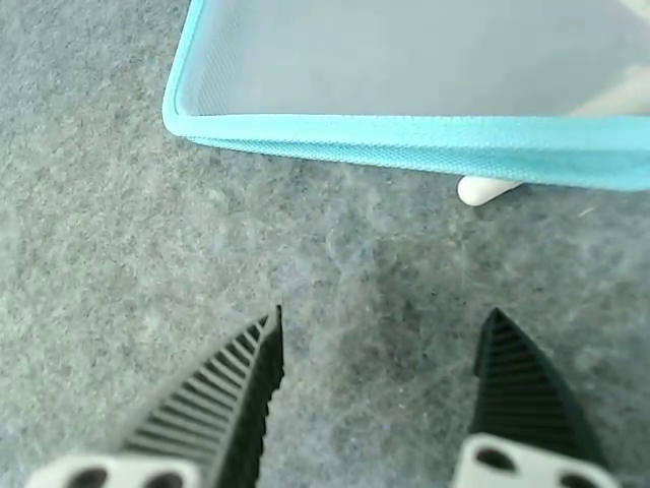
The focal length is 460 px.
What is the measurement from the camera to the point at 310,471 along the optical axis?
0.145 metres

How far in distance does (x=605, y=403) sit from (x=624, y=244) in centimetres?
4.3

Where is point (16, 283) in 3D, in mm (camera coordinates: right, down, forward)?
(-143, 16, 214)

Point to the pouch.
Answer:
(406,142)

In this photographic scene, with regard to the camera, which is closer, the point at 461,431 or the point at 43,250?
the point at 461,431

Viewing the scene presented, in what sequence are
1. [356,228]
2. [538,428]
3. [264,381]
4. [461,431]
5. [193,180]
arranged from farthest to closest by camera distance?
[193,180], [356,228], [461,431], [264,381], [538,428]

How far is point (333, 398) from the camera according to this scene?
0.147 metres

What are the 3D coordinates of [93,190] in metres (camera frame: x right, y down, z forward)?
(-0.106, -0.026, 0.211)

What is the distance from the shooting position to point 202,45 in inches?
8.10

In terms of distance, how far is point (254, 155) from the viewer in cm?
18.2

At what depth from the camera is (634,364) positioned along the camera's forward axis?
12.0 cm

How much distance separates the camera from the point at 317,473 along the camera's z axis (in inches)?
5.66

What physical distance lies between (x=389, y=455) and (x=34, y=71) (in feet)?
0.889

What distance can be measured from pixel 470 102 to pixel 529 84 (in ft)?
0.060

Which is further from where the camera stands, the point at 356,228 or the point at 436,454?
the point at 356,228

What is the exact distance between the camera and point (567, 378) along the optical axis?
0.125m

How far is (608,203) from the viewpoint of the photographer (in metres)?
0.131

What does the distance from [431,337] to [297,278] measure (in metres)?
0.051
